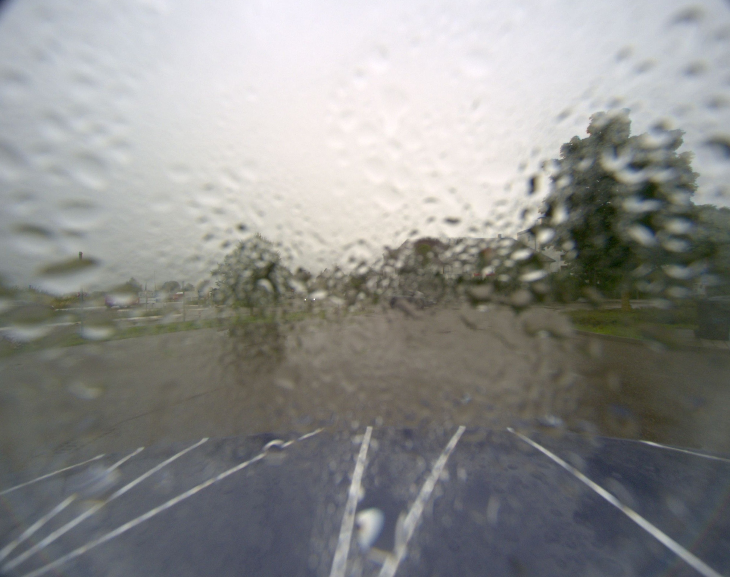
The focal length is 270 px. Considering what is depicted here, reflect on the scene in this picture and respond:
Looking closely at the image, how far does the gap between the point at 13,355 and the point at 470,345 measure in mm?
12010

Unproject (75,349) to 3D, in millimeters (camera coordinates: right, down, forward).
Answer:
(-8400, 1770, 8130)

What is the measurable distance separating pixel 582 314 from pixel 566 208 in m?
3.97

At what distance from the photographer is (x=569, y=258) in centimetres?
975

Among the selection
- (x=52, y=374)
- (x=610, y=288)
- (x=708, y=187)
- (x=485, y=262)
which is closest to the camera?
(x=52, y=374)

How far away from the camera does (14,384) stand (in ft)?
17.2

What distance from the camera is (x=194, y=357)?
6896mm

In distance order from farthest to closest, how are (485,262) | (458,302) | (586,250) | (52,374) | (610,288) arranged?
1. (485,262)
2. (458,302)
3. (610,288)
4. (586,250)
5. (52,374)

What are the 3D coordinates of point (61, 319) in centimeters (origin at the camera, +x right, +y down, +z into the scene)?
(-2232, 230, 2064)

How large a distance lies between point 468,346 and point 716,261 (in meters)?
21.9

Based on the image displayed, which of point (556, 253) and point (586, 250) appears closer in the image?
point (586, 250)

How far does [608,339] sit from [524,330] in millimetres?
2592

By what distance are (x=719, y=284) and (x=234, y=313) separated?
162 feet

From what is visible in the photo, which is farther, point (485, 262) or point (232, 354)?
point (485, 262)

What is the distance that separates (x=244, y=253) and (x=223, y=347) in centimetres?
1061

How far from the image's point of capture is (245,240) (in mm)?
18051

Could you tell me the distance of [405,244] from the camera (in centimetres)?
5830

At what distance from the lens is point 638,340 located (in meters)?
6.83

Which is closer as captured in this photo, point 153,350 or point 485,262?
point 153,350

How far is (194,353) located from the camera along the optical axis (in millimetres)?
7426

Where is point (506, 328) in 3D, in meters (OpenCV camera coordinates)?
(5.23, 1.48, 10.01)

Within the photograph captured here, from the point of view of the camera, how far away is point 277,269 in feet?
60.2

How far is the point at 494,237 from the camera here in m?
59.5
